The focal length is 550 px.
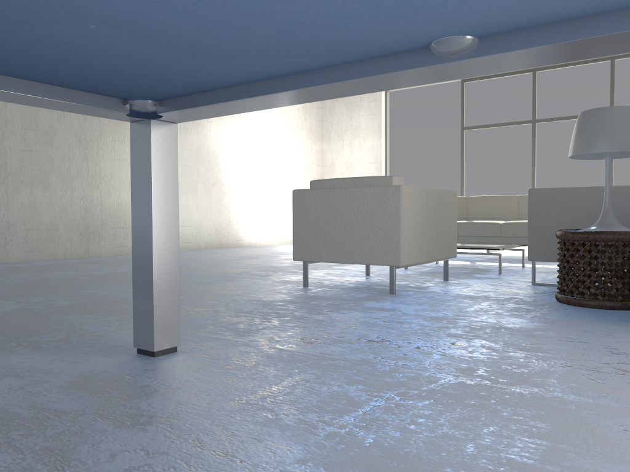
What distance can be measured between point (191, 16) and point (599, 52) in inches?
28.4

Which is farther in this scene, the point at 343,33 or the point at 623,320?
the point at 623,320

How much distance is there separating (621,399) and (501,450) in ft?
1.49

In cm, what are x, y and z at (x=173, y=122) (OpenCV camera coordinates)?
(-44, -35, 168)

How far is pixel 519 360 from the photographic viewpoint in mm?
1599

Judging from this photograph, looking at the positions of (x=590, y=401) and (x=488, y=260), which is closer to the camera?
(x=590, y=401)

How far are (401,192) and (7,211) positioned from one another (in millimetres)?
4140

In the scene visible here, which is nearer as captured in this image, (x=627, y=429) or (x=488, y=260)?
(x=627, y=429)

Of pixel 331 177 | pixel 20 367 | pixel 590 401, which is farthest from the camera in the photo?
pixel 331 177

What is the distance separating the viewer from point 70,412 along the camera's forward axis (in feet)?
3.90

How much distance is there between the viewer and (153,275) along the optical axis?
1633 mm

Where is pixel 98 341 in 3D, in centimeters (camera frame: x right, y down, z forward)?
(-74, 36, 187)

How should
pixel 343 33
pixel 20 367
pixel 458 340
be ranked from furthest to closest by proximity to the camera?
pixel 458 340 → pixel 20 367 → pixel 343 33

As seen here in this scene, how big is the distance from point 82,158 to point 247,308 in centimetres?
416

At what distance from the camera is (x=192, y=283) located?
3541mm

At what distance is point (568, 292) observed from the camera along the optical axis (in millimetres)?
2601

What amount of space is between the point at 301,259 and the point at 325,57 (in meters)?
2.25

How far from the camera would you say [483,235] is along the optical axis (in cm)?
547

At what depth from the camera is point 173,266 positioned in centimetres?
169

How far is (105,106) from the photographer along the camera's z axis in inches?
58.1

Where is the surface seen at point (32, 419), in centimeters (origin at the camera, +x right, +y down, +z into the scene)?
(-59, 39, 115)

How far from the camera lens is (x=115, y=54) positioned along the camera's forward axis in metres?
1.10

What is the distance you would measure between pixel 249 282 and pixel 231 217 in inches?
168
